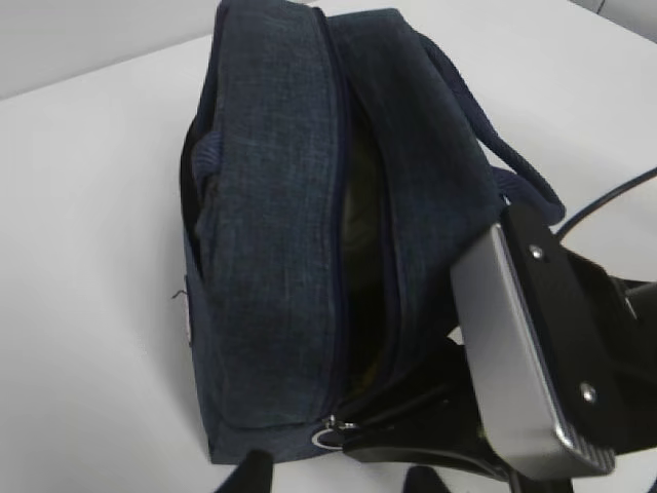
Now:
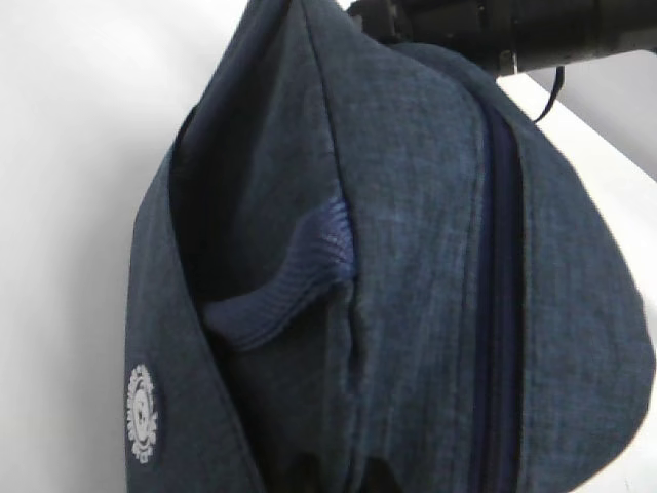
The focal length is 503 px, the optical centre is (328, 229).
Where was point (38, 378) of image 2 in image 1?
[142, 305]
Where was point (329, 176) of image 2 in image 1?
[219, 123]
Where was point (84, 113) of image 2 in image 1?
[179, 129]
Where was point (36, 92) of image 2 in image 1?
[148, 120]
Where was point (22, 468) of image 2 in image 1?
[129, 359]
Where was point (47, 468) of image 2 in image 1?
[145, 359]
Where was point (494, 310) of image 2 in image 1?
[333, 196]
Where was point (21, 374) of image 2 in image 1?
[132, 302]
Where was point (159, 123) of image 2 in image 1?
hidden
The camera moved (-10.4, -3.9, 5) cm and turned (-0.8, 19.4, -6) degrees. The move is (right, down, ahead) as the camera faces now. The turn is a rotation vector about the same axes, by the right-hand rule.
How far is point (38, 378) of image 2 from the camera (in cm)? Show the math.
Same point in image 1: (142, 305)
Lens distortion: small
Without the rotation = (142, 305) rotated by (0.8, -19.4, 6) degrees = (-98, 279)
Disparity in x = -98 - 38 = -136 px
Pixels from centre = -98 - 328 = -426 px
Depth = (focal length * move right - pixels from centre * move ahead) / disparity = (503 * (-10.4) - (-426) * 5) / (-136) = (-5231.2 - (-2130)) / (-136) = -3101.2 / (-136) = 22.8 cm
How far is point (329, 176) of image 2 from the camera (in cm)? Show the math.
Same point in image 1: (219, 123)
Lens distortion: small
Without the rotation = (219, 123) rotated by (0.8, -19.4, 6) degrees = (33, 78)
Disparity in x = 33 - 329 = -296 px
Pixels from centre = 33 - 328 = -295 px
Depth = (focal length * move right - pixels from centre * move ahead) / disparity = (503 * (-10.4) - (-295) * 5) / (-296) = (-5231.2 - (-1475)) / (-296) = -3756.2 / (-296) = 12.7 cm
